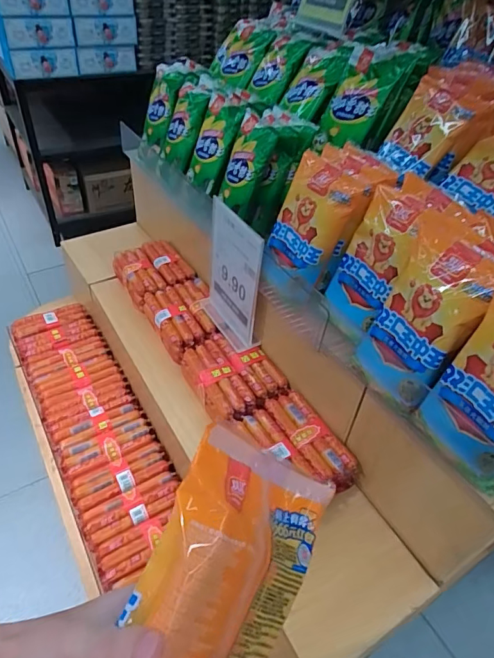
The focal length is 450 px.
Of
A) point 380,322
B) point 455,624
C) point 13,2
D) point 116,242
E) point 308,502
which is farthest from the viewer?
point 13,2

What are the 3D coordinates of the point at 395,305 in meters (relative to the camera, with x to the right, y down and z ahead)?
(0.176, -0.028, 0.537)

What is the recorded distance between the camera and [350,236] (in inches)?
24.98

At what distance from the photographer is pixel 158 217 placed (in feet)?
4.110

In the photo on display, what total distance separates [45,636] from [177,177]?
0.827m

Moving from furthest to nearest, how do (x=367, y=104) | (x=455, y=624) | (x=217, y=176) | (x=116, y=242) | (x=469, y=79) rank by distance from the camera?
(x=455, y=624), (x=116, y=242), (x=217, y=176), (x=367, y=104), (x=469, y=79)

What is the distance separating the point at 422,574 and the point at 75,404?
0.685 meters

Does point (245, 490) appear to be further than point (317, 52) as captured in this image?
No

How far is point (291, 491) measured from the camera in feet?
0.972

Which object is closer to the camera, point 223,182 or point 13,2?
point 223,182

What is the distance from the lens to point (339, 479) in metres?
0.661

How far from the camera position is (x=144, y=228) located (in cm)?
124.4

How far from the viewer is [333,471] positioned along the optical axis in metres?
0.642

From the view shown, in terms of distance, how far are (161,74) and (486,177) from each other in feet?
2.425

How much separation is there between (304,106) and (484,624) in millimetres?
1624

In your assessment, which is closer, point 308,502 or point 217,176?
point 308,502

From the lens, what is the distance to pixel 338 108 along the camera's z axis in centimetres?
79.6

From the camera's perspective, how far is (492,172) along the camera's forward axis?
606mm

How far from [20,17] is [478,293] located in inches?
107.68

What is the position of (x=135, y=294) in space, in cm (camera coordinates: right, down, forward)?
(-23.6, -7.3, 95.5)

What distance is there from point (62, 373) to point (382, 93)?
2.729 feet

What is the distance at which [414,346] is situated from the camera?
513 millimetres

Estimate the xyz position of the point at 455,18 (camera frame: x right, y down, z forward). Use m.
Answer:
(0.377, -0.562, 0.818)
